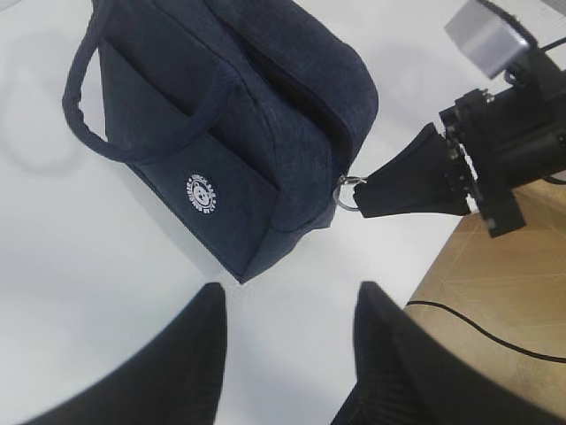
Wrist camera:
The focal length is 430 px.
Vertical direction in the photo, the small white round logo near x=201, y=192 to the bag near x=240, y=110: up.
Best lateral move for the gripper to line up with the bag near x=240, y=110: left.
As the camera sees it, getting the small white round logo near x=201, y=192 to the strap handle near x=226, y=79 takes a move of 2.8 centimetres to the right, 5.9 centimetres up and 7.7 centimetres back.
